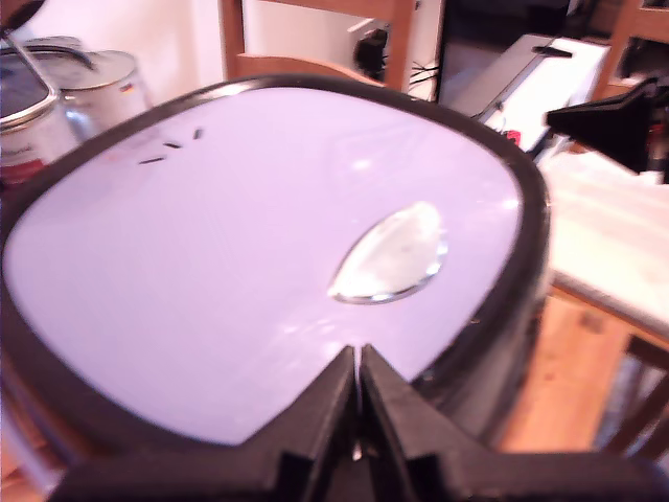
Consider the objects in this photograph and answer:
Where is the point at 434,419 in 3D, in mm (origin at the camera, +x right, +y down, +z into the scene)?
(18, 32, 89)

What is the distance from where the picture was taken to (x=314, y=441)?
82 mm

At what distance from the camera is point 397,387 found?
10.3 cm

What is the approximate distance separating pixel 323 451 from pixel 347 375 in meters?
0.030

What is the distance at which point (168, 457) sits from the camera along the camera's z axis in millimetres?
59

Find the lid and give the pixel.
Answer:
[261,260]

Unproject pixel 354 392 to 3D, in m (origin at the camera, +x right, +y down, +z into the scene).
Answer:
(0.004, 0.035, 0.115)

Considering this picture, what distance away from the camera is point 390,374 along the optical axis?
0.110m

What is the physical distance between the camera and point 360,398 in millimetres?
119

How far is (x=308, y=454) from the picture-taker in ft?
0.255

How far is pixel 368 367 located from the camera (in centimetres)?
11.4

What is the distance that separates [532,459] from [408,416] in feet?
0.118

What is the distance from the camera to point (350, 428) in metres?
0.112
